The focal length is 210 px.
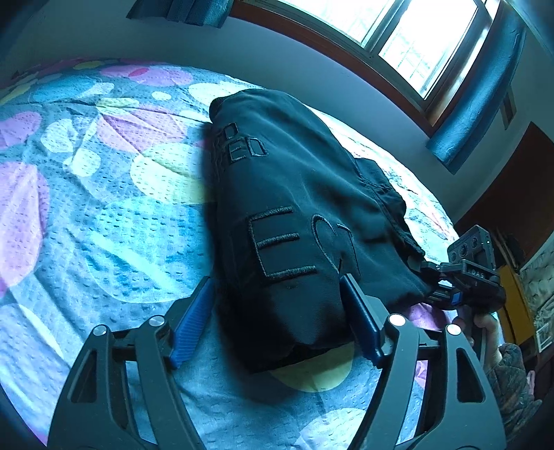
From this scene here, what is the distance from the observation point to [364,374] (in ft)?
0.425

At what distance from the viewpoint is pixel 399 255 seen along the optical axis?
0.192m

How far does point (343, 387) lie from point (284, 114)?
263 mm

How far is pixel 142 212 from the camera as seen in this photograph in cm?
14.2

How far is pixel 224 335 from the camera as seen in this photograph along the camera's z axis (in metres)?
0.112

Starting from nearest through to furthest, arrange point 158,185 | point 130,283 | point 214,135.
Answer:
point 130,283 < point 158,185 < point 214,135

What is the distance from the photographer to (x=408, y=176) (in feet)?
2.127

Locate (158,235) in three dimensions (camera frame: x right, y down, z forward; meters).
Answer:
(-0.084, 0.007, 0.137)

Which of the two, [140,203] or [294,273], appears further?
[140,203]

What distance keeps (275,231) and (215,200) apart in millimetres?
103

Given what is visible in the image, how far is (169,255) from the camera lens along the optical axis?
0.431 ft

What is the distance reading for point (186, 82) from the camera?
1.088 feet

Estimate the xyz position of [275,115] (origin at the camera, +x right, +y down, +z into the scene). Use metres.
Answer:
(-0.001, -0.118, 0.210)

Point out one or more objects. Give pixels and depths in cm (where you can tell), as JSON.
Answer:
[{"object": "window", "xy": [415, 41]}, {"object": "flowered bedspread", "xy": [103, 225], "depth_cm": 11.8}, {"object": "black garment", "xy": [294, 193], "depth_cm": 12.3}]

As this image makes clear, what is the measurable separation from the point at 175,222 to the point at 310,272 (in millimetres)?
112

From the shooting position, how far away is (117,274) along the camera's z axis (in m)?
0.104

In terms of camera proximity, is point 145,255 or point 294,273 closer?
point 294,273

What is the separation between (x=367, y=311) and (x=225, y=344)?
8.1cm
